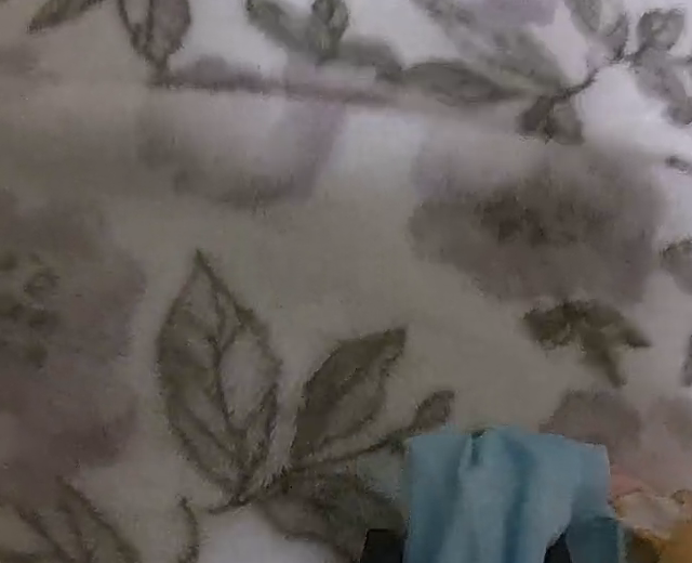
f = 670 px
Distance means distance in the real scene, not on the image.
distance from the point at (x=214, y=30) to the point at (x=572, y=211) is roughly eleven centimetres
The actual distance between the point at (x=308, y=551) and the point at (x=629, y=341) is close to ten centimetres.
Measured from the camera, the point at (x=660, y=169) is eighteen centimetres away.
